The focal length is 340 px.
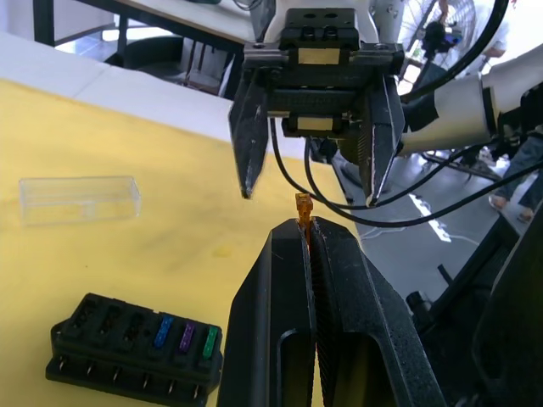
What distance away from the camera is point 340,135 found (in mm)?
184

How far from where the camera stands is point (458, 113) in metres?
0.311

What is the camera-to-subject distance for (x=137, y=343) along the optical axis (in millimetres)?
203

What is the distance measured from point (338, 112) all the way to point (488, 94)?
0.666 feet

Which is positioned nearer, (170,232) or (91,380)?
(91,380)

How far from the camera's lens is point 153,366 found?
0.645 feet

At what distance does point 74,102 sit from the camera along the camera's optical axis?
0.502 meters

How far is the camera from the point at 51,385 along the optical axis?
0.200 m

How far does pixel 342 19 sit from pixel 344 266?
14.6 cm

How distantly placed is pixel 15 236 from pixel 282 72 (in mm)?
254

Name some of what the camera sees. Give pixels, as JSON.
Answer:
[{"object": "clear cover", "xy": [81, 199]}]

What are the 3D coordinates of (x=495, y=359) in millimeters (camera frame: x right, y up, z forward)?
(190, -134, 286)

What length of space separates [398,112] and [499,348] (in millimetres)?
250

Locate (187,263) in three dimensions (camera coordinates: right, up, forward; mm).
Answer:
(-76, -54, 304)

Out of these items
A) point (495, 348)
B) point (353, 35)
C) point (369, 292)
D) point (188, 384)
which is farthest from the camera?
point (495, 348)

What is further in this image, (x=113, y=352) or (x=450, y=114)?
(x=450, y=114)

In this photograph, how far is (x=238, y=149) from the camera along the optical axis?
0.466 ft

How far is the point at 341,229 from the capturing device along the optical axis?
0.085 m
